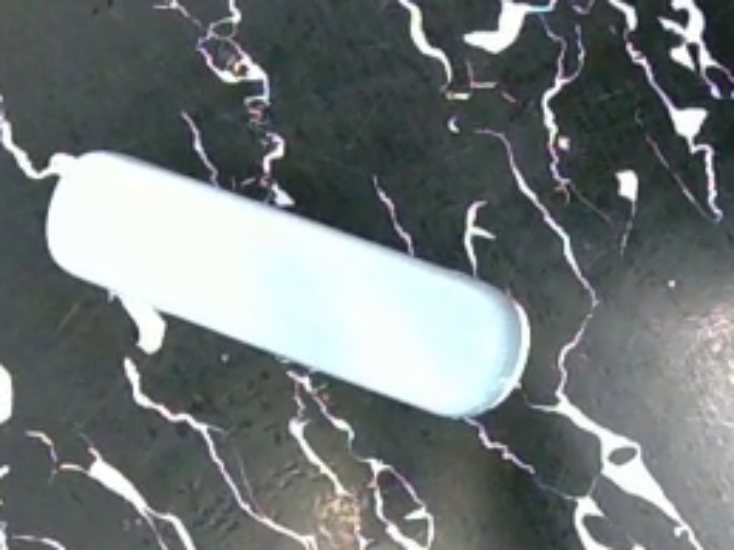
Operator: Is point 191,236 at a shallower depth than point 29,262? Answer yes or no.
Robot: yes
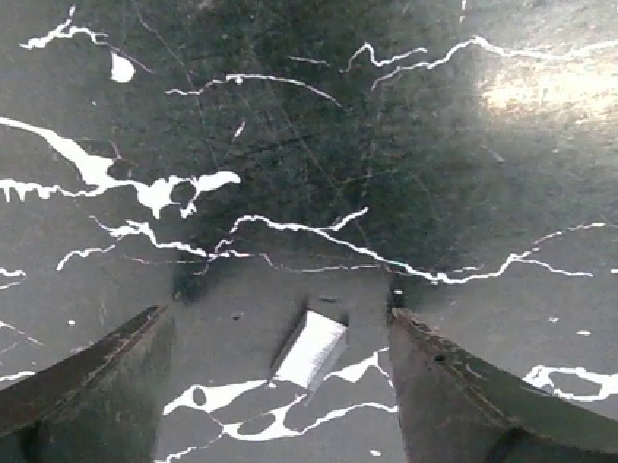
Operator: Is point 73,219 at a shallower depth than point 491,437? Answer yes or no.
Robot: no
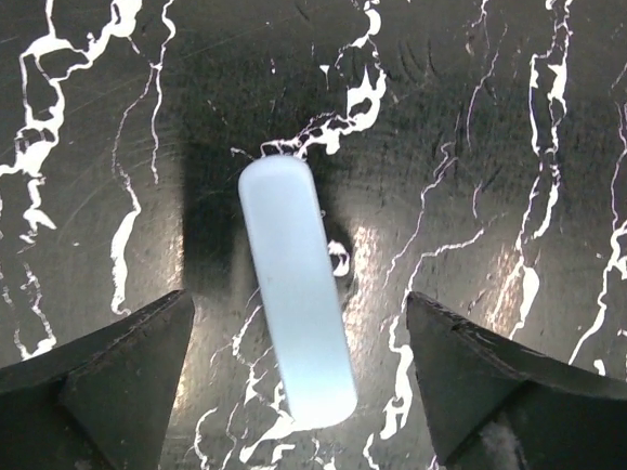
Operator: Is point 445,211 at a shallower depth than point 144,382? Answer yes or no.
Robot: no
